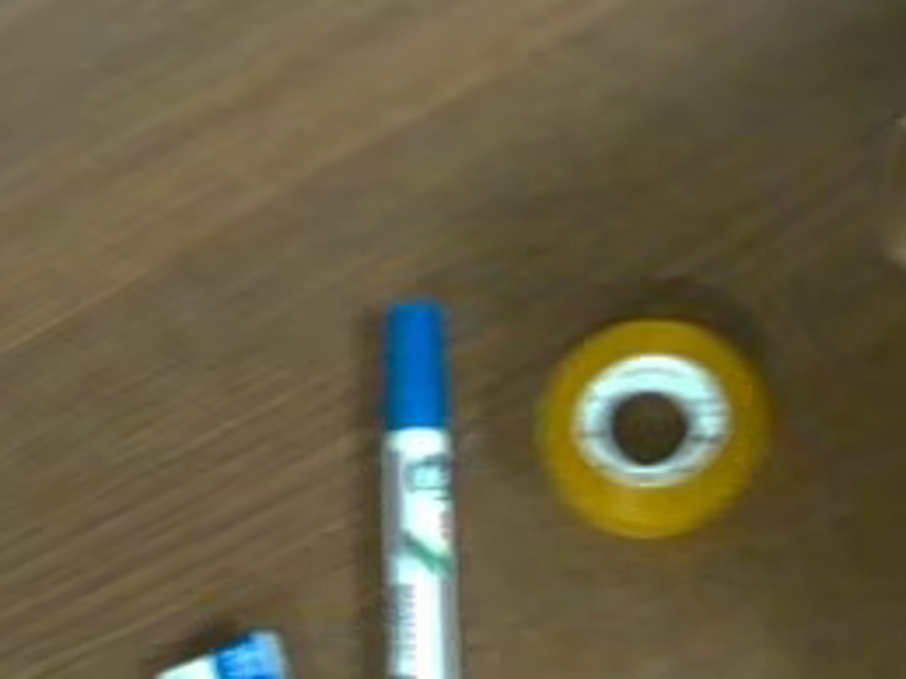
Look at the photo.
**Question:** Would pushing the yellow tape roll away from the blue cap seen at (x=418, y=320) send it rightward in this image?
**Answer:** yes

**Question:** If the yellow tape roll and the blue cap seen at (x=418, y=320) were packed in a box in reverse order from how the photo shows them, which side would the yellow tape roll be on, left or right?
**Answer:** left

